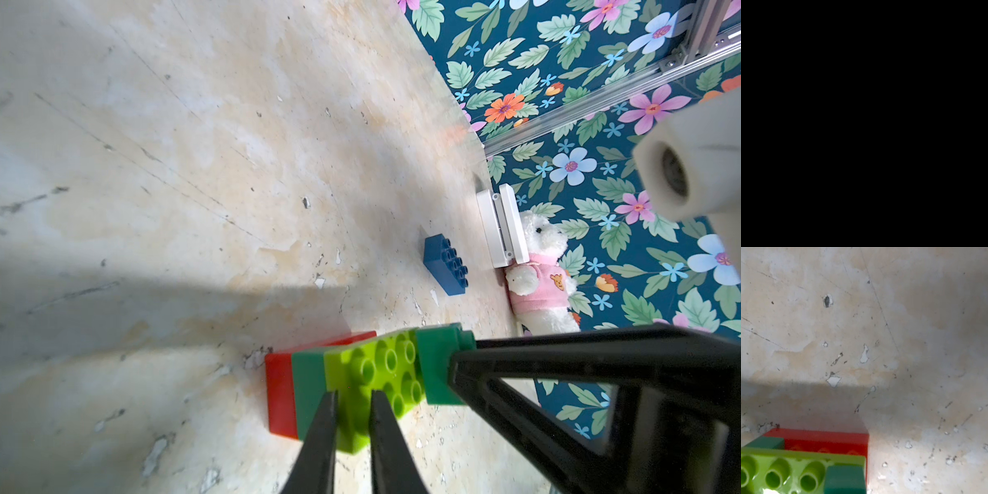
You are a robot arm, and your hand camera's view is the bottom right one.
is the camera less than 10 cm away from the end dark-green brick at x=843, y=487
(A) Yes (B) No
-> (A) Yes
Where along the depth axis is the lime-green brick at x=777, y=475, counting from the camera?
(A) 3.6 cm (B) 10.7 cm (C) 18.5 cm (D) 6.2 cm
-> (B) 10.7 cm
What's the depth of the surface at x=885, y=393 in this frame?
(A) 30.8 cm (B) 15.4 cm
-> (B) 15.4 cm
How far into the scene is the surface at x=913, y=265, counting from the camera?
(A) 15.2 cm (B) 37.6 cm (C) 9.7 cm (D) 23.9 cm
-> (A) 15.2 cm
